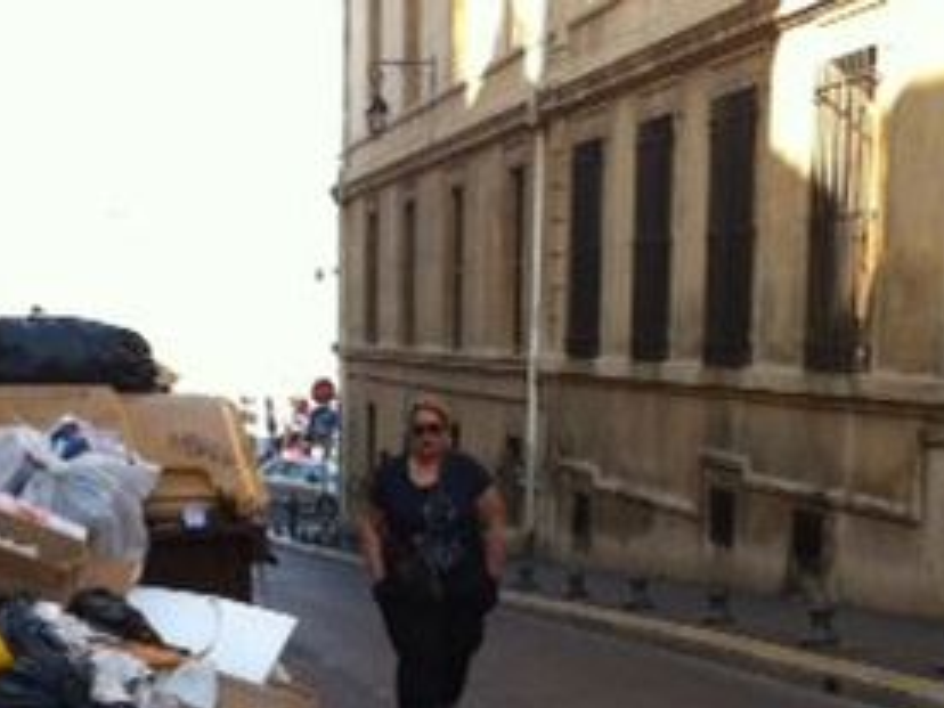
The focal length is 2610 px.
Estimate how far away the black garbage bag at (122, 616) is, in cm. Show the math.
Endpoints: (68, 605), (164, 643)
Actual size ≈ 30.2 cm
Apparent size = √((164 − 68)² + (643 − 605)²) = 103 px
Distance from the camera = focal length × actual size / apparent size = 2610 × 30.2 / 103 = 765.3 cm
